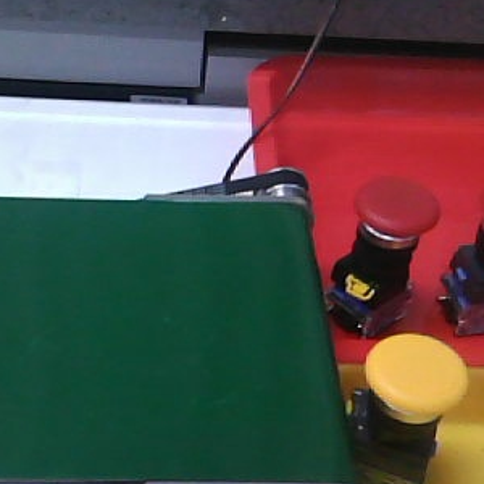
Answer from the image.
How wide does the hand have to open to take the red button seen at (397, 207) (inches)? The real-world width of the red button seen at (397, 207) is close to 1.4 in.
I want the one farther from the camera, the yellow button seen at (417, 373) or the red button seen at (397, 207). Checking the yellow button seen at (417, 373) against the red button seen at (397, 207), the farther from the camera turns out to be the red button.
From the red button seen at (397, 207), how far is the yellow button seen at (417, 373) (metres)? Between the red button seen at (397, 207) and the yellow button seen at (417, 373), the distance is 0.094 m.
